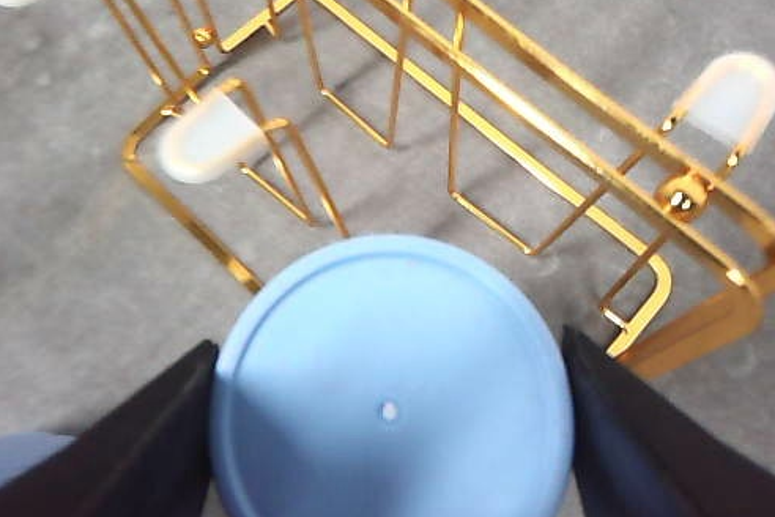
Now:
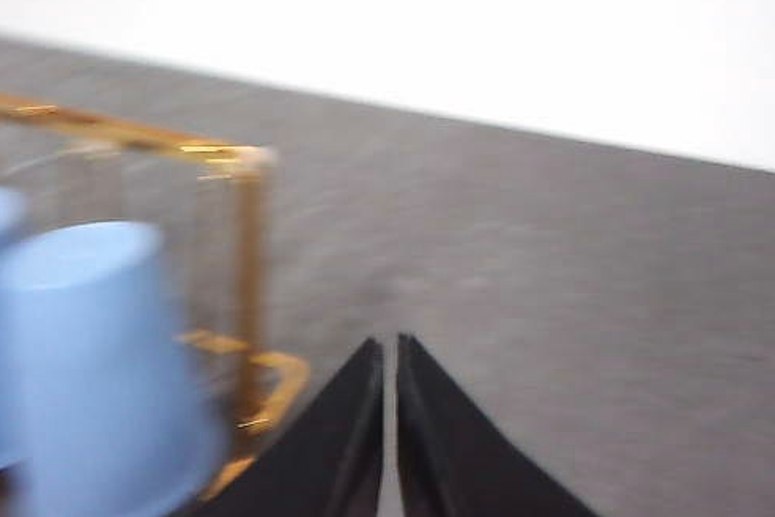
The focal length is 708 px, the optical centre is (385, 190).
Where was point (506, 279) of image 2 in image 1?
hidden
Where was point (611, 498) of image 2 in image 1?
out of view
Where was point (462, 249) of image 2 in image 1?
hidden
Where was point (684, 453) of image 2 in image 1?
out of view
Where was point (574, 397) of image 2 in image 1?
out of view
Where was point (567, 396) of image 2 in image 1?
out of view
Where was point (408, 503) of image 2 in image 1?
on the gripper
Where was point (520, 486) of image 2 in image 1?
on the gripper
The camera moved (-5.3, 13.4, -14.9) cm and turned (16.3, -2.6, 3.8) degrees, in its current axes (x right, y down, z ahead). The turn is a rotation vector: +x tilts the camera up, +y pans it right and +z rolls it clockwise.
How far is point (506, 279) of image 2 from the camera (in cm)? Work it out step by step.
Match in image 1: hidden, so can't triangulate
Depth by eye ≈ 45.9 cm
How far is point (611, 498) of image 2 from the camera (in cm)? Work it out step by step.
Match in image 1: out of view, so can't triangulate
Depth by eye ≈ 32.0 cm
